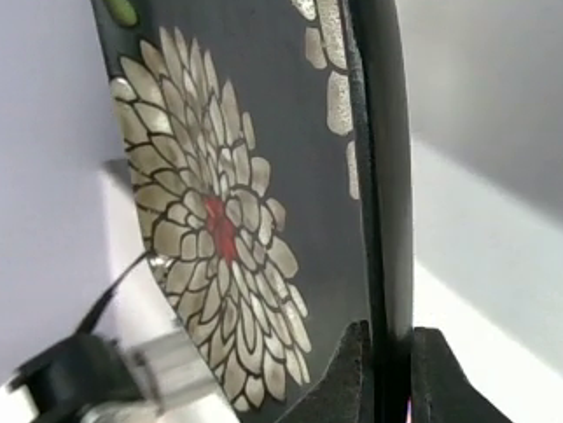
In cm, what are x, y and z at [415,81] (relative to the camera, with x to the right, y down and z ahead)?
(6.8, -6.6, 34.5)

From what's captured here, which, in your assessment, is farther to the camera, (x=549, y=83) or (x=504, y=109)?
(x=504, y=109)

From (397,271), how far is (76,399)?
476mm

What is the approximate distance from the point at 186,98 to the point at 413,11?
6.23 inches

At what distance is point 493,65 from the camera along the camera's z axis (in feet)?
0.974

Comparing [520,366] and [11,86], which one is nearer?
[520,366]

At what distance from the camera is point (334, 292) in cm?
15.8

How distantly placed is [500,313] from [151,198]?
0.177 metres

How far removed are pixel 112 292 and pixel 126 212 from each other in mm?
176

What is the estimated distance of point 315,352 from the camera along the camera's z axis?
18.1cm

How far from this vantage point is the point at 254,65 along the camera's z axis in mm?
164

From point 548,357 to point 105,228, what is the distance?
2.159 ft

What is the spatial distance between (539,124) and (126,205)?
1.863 feet

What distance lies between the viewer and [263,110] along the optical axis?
16.8 centimetres

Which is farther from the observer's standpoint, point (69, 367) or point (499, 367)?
point (69, 367)

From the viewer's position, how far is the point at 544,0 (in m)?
0.266

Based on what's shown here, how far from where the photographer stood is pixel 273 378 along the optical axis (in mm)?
213

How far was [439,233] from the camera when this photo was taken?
35.7 cm

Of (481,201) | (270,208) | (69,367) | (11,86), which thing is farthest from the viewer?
(11,86)

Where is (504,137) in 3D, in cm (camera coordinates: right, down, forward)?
(10.1, -3.4, 30.2)

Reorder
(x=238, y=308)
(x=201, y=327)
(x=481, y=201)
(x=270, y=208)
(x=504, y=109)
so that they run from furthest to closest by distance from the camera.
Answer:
(x=481, y=201) > (x=504, y=109) > (x=201, y=327) > (x=238, y=308) > (x=270, y=208)

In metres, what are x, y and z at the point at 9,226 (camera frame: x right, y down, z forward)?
(-0.294, 0.017, 0.811)

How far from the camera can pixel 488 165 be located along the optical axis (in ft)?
1.029
